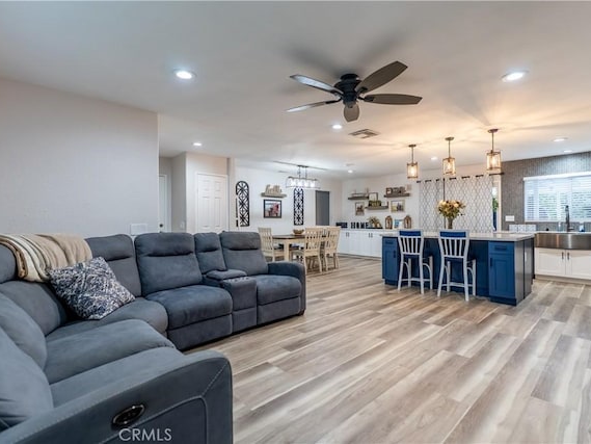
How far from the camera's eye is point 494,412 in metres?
1.79

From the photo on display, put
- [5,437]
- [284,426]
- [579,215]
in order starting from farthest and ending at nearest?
[579,215] → [284,426] → [5,437]

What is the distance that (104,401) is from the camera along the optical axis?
939mm

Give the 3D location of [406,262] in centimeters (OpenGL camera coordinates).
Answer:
(188, -69, -510)

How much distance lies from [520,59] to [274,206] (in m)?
6.36

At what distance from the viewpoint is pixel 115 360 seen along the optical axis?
5.34ft

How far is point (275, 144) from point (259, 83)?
2.34m

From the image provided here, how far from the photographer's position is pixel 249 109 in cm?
360

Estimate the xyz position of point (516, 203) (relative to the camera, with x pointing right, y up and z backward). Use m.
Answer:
(4.75, 0.40, -6.38)

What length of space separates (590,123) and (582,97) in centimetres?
122

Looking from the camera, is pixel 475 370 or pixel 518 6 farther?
pixel 475 370

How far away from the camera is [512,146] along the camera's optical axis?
203 inches

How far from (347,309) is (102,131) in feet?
11.6

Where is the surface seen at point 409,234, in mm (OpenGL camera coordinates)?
(1800, -196, -4734)

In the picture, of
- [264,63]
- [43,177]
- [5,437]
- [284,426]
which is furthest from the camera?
[43,177]

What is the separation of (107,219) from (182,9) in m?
2.48

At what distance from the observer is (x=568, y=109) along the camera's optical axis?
343 centimetres

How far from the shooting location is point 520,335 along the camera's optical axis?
294 cm

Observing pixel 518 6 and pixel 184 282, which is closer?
pixel 518 6

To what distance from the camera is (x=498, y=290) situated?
405cm

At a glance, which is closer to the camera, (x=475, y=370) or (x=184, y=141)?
(x=475, y=370)

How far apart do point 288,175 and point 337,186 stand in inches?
83.9

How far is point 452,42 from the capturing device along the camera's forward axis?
2153 millimetres
